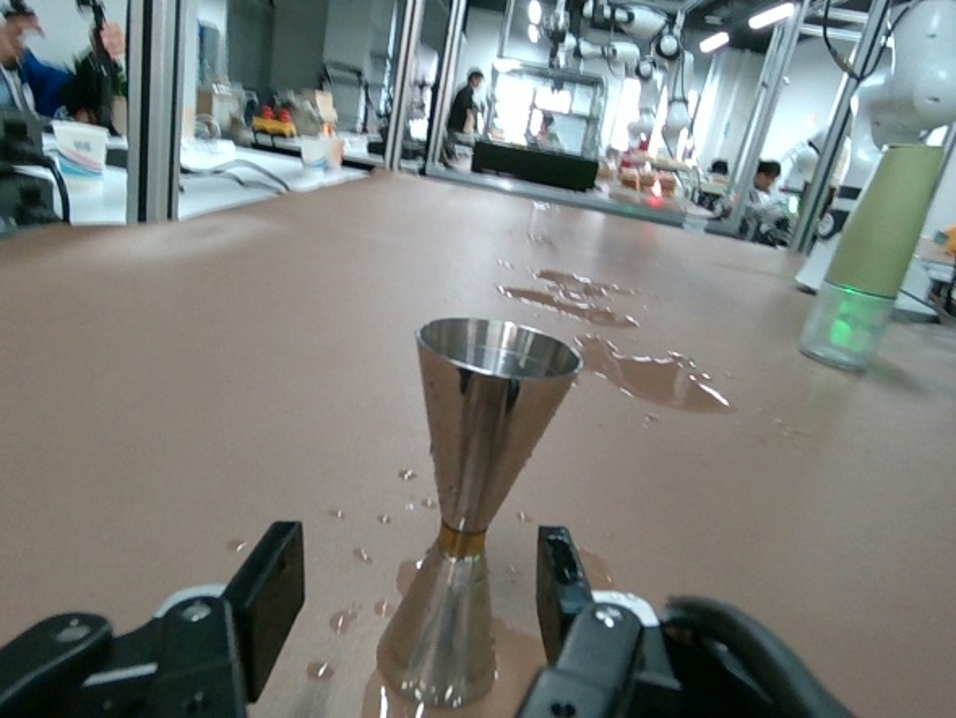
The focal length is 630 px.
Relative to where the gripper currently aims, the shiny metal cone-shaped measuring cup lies 2 centimeters to the right and 5 centimeters up.
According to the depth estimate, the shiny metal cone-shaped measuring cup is 16 centimeters from the camera.
